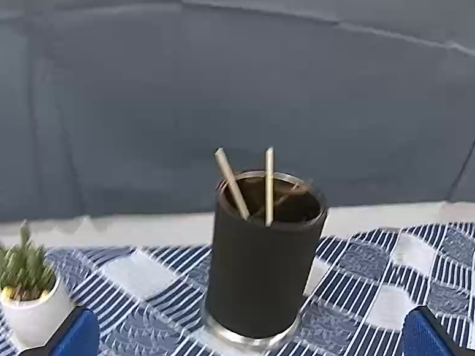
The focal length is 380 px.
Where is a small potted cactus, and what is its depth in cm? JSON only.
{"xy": [37, 304], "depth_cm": 30.6}
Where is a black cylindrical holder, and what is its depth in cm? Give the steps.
Position in the image: (258, 265)
Edges: (212, 252), (311, 264)
Size in pixels = √((311 − 212)² + (264 − 252)²) = 100 px
Physical size ≈ 9.6 cm
Depth = focal length × physical size ÷ size in pixels = 380 × 9.6 ÷ 100 = 36.5 cm
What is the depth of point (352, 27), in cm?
46.7
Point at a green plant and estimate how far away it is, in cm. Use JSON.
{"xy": [23, 274], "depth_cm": 30.8}
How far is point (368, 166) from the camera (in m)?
0.61
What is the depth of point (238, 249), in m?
0.33
